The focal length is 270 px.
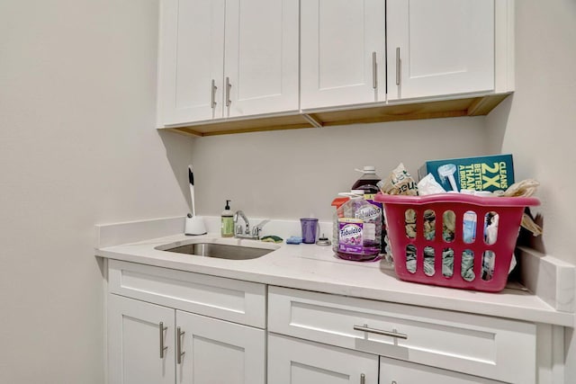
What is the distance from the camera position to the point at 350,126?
138cm

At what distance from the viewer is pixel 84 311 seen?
3.74ft

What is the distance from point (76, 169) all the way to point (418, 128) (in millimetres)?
1504

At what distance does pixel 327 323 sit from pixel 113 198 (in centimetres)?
110

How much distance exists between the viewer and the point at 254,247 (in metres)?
1.40

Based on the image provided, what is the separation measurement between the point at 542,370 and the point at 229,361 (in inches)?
33.7

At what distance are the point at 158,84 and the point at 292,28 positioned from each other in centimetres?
79

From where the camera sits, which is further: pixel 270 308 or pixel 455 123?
pixel 455 123

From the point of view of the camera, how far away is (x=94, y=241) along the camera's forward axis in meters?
1.18

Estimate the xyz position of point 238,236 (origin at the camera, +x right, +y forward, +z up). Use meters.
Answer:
(-0.28, 1.52, -0.25)

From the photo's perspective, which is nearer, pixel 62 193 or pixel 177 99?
pixel 62 193

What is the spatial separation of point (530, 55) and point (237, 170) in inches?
52.8

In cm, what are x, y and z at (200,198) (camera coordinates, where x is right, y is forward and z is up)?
(-56, 173, -4)

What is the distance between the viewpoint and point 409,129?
128 cm

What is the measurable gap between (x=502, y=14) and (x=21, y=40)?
165 centimetres

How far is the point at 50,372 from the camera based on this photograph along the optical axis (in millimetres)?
1027

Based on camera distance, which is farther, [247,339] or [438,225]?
[247,339]

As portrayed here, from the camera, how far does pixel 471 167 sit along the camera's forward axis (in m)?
0.86

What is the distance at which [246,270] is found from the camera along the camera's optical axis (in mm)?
894

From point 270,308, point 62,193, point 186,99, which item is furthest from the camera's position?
point 186,99

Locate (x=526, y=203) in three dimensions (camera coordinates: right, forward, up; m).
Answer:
(0.55, 0.63, -0.03)

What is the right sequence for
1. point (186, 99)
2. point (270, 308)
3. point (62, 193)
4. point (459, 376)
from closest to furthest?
point (459, 376) → point (270, 308) → point (62, 193) → point (186, 99)

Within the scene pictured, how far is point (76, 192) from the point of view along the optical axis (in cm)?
112
